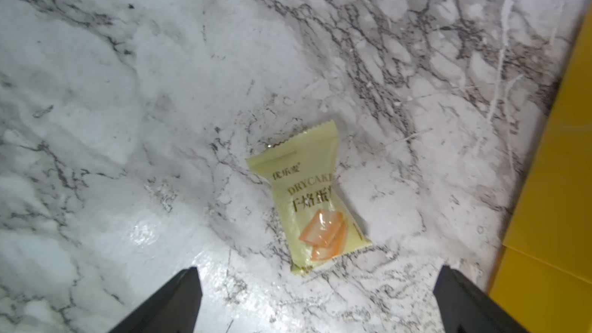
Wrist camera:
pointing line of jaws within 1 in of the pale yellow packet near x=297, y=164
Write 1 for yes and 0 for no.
1

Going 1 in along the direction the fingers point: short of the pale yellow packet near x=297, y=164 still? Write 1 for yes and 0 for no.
1

